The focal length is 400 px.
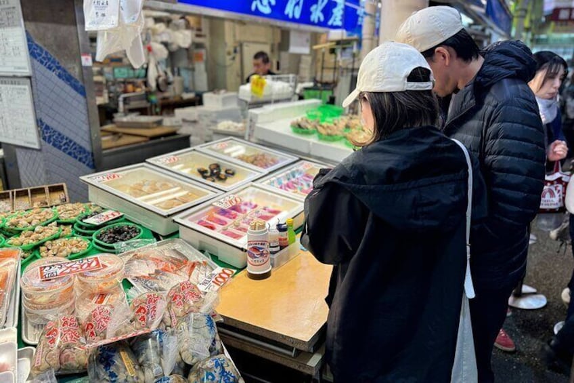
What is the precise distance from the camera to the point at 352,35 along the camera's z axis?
5.65 meters

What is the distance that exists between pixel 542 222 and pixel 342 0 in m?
3.78

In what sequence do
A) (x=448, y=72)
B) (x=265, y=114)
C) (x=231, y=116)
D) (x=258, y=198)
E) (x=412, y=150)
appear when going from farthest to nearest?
(x=231, y=116) → (x=265, y=114) → (x=258, y=198) → (x=448, y=72) → (x=412, y=150)

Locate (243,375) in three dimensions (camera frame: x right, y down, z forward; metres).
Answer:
(-0.22, 0.91, 1.96)

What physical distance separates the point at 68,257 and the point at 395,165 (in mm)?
1735

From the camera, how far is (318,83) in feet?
19.2

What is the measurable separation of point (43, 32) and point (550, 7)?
44.2 ft

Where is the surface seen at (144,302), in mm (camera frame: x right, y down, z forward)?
(-543, 423, 1513)

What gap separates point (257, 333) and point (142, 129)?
3280mm

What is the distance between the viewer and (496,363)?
121 inches

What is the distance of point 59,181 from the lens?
10.0ft

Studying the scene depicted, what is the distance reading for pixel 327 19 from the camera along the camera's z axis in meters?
5.44

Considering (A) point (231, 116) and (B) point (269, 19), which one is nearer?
(B) point (269, 19)

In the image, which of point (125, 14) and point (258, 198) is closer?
point (125, 14)

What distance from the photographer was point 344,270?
154cm

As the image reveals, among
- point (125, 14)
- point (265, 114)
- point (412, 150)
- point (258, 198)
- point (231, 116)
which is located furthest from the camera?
point (231, 116)

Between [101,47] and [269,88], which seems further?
[269,88]

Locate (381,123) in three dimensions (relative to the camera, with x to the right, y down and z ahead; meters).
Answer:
(0.33, -0.24, 1.37)

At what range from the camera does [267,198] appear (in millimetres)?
2945

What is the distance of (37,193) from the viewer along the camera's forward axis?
9.12ft

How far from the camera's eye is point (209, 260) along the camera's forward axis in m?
2.22

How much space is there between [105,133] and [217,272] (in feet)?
9.62

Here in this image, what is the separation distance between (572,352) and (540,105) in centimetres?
205
